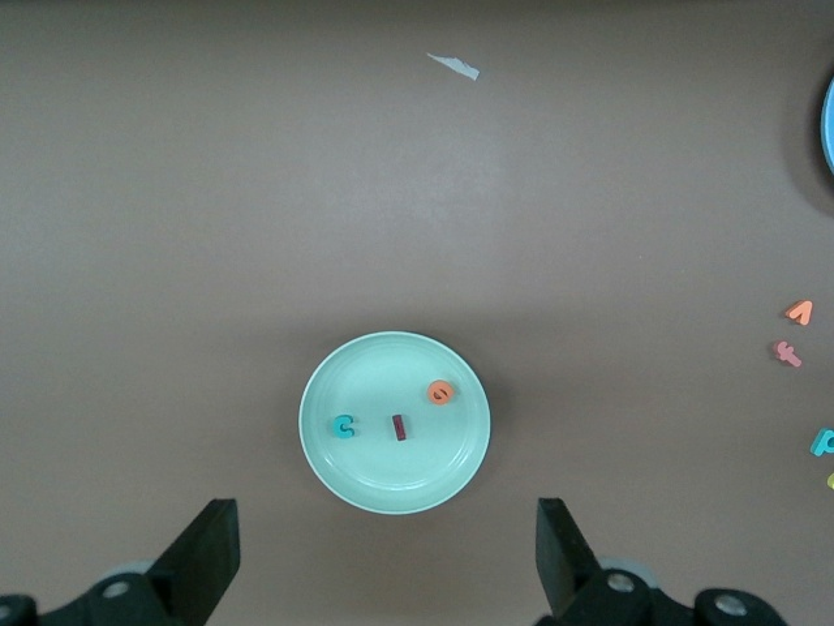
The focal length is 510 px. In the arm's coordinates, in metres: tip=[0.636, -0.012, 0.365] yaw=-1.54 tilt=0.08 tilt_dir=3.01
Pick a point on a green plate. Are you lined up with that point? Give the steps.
Green plate: at (374, 378)
Going straight down, the gripper lands at: (415, 318)
Gap right in the image ~ -0.044 m
Gap up in the image ~ -0.063 m
Image right, in the arm's axes = (cos(yaw), sin(yaw)) = (cos(-1.54), sin(-1.54)) = (0.031, -1.000)
Image up, in the arm's axes = (-sin(yaw), cos(yaw)) = (1.000, 0.031)
Move = gap right * image right + gap up * image up = -0.044 * (0.031, -1.000) + (-0.063) * (1.000, 0.031) = (-0.064, 0.042) m
Goal = tip + move = (0.636, -0.012) + (-0.064, 0.042) = (0.572, 0.030) m
Length of the move = sqrt((-0.064)**2 + 0.042**2) = 0.077 m
Lined up (within 0.02 m)? 0.077 >= 0.02, so no
